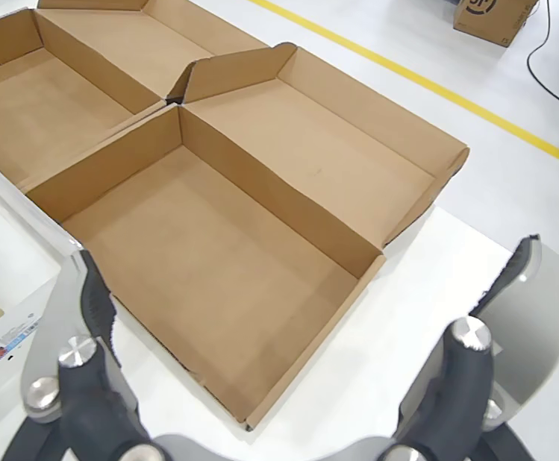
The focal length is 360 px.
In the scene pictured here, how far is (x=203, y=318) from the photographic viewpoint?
1.262ft

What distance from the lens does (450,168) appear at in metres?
0.49

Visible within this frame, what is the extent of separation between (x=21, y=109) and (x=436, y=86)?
187.3 cm

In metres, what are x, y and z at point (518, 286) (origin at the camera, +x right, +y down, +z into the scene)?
(0.057, 0.014, 0.083)

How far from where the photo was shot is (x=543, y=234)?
1.34m

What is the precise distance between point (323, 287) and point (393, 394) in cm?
13.6

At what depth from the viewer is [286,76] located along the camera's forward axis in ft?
1.93

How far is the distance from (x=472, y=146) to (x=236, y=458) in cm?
166.4

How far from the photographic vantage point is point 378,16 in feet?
7.17

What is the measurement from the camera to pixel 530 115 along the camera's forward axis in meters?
1.80

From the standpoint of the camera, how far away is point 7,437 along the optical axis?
1.020 feet

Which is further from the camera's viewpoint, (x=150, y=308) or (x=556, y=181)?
(x=556, y=181)

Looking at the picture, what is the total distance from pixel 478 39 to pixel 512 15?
0.739 feet

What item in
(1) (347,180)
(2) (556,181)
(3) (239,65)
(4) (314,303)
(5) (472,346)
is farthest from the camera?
(2) (556,181)

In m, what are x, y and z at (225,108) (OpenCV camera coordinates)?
(-0.077, -0.166, 0.484)

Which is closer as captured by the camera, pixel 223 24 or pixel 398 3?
pixel 223 24

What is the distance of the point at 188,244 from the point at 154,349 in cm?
12.5

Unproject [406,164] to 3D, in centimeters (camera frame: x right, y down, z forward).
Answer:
(18.4, -9.8, 51.7)

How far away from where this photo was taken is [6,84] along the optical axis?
21.13 inches

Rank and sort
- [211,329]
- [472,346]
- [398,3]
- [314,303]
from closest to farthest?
1. [472,346]
2. [211,329]
3. [314,303]
4. [398,3]

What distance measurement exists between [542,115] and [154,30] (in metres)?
2.04

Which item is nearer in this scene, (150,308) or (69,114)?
(150,308)

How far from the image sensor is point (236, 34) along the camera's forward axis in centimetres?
62.6
